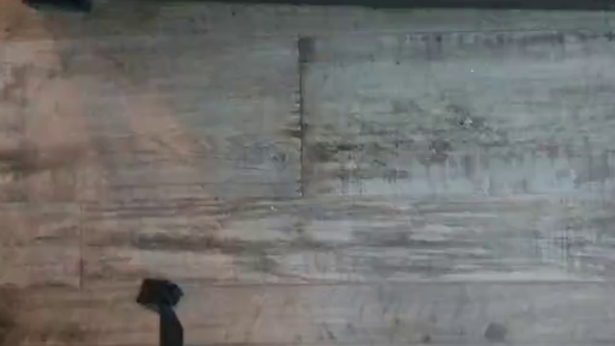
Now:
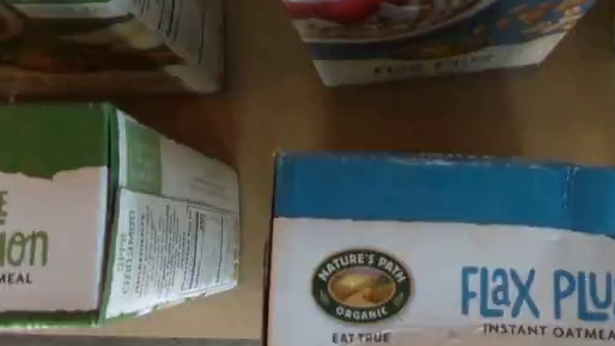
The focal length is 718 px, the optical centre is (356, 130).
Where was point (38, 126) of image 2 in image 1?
out of view
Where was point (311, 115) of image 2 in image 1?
out of view
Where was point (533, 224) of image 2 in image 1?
out of view
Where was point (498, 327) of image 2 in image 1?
out of view
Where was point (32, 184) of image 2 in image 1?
out of view
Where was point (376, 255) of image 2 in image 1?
out of view
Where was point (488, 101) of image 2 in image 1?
out of view
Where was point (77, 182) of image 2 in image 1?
out of view
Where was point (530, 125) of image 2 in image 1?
out of view
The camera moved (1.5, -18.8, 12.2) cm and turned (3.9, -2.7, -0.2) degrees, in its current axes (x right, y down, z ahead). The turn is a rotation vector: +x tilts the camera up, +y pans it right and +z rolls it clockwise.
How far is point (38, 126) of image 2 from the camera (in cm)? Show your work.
Same point in image 1: out of view, so can't triangulate
Estimated depth ≈ 21.7 cm
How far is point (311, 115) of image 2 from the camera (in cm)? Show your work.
Same point in image 1: out of view, so can't triangulate
Estimated depth ≈ 41.4 cm
